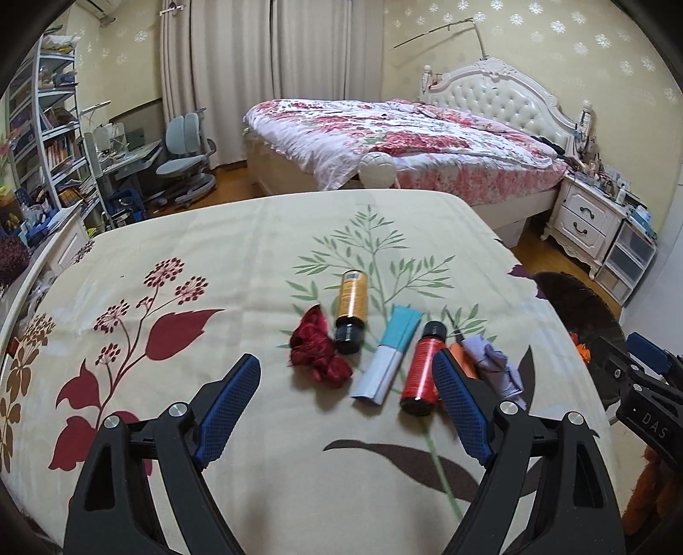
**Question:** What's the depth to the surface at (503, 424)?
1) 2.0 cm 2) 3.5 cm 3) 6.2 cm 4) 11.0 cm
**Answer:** 3) 6.2 cm

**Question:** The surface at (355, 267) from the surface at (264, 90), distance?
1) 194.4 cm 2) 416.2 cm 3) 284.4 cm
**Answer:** 3) 284.4 cm

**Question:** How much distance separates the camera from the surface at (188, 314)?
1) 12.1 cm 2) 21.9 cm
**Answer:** 2) 21.9 cm

